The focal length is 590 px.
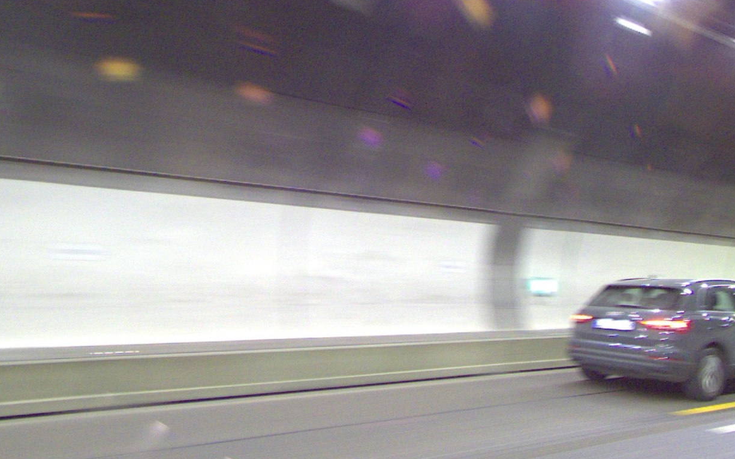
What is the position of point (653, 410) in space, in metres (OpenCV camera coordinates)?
(3.36, 2.07, 7.09)

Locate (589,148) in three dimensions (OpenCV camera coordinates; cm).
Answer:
(624, -218, 1751)

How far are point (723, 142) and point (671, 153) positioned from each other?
2266mm

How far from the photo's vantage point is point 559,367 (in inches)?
284

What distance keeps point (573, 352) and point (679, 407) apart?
1.52 metres

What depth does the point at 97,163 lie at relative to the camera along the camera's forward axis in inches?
431

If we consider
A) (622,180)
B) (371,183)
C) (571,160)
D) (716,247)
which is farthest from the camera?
(716,247)

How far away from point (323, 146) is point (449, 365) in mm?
6128

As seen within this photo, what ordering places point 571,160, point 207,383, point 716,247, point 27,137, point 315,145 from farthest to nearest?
point 716,247 → point 571,160 → point 315,145 → point 27,137 → point 207,383

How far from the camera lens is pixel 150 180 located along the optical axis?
11574 mm

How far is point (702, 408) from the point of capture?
7.33 meters

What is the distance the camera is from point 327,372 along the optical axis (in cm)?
771

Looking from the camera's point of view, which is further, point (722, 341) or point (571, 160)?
point (571, 160)

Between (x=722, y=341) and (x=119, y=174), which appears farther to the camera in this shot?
(x=119, y=174)

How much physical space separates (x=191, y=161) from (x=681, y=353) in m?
9.11

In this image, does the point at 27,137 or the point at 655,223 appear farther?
the point at 655,223

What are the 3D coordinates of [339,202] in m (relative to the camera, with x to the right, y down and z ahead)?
(-0.70, -0.61, 14.15)

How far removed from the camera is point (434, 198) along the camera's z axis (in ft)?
51.5

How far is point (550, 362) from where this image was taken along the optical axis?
7328mm

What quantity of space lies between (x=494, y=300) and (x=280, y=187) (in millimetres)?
7479

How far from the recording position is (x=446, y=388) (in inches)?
317

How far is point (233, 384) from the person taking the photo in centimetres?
698

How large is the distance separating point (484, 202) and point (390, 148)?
3.79 metres
